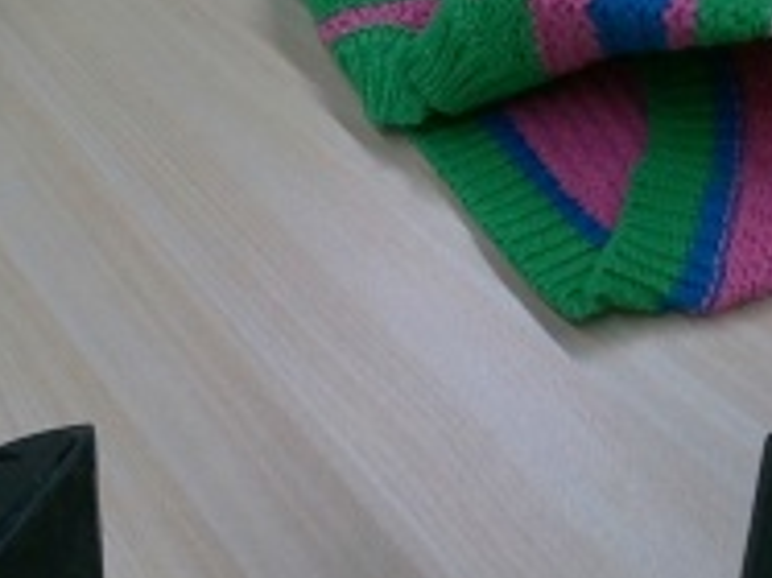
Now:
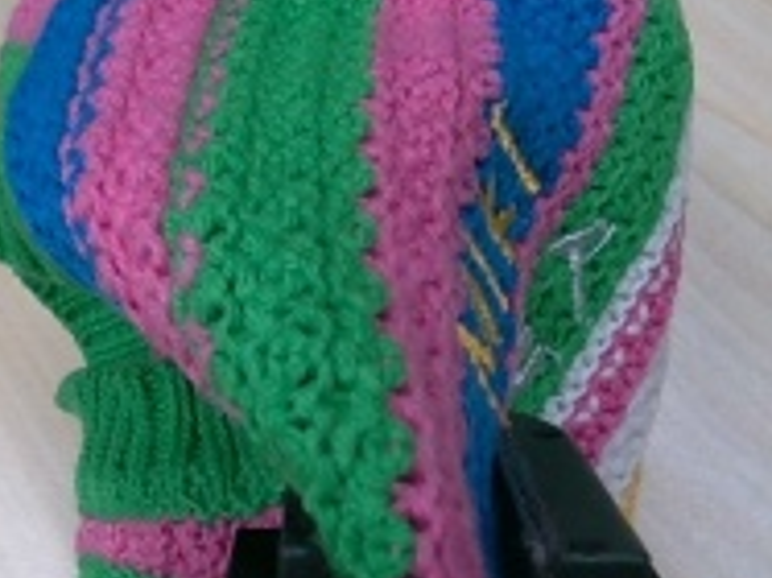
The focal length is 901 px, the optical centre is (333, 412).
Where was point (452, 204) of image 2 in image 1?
out of view
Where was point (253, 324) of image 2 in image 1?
out of view
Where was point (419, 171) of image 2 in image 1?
out of view
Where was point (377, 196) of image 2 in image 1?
out of view
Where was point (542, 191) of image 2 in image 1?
out of view
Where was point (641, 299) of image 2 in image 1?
out of view
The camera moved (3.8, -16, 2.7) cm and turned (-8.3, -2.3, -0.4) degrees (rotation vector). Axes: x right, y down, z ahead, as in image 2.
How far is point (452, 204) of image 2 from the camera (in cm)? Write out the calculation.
Match in image 1: out of view, so can't triangulate
Depth by eye ≈ 9.0 cm
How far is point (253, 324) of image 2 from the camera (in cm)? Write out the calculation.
Match in image 1: out of view, so can't triangulate
Depth by eye ≈ 8.4 cm
